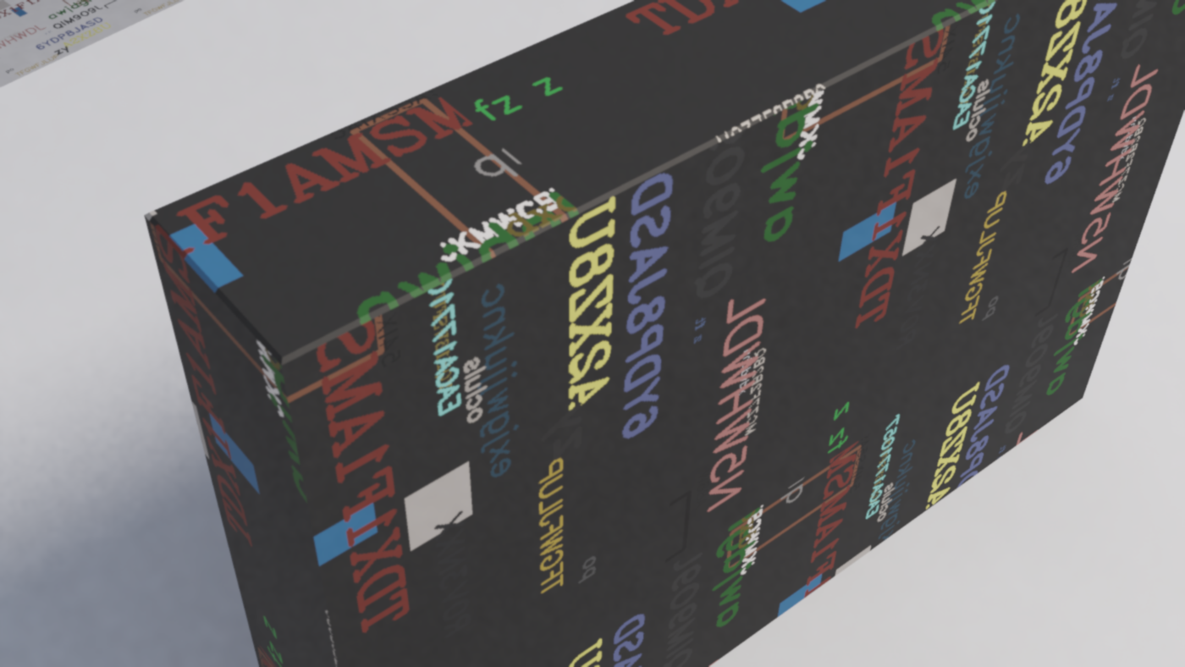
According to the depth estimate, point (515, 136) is 292 millimetres from the camera.
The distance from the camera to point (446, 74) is 647 millimetres.
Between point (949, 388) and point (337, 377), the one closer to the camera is point (337, 377).
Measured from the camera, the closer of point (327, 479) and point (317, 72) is point (327, 479).
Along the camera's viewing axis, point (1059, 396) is 499 millimetres out.
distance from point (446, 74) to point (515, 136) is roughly 365 millimetres
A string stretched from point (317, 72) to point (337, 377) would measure 411 millimetres.
